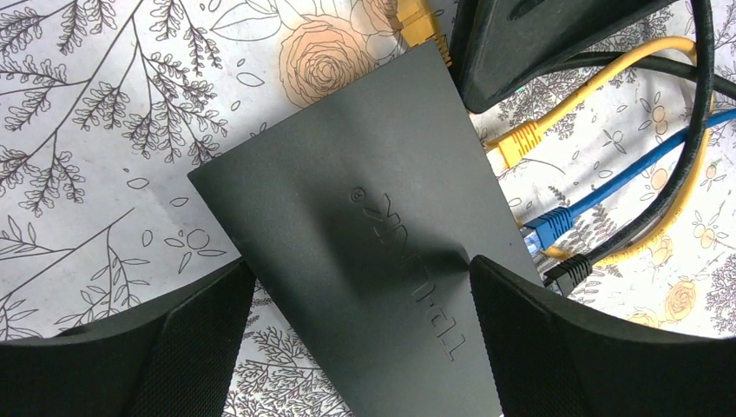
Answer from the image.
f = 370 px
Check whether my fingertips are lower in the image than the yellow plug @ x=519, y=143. yes
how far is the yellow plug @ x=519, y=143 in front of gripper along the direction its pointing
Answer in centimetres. 4.6
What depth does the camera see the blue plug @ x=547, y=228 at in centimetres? 17.3
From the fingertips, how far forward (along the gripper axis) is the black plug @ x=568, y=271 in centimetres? 1.3
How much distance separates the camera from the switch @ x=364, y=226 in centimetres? 13.8
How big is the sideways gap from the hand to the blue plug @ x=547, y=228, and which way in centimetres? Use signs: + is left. -8.5
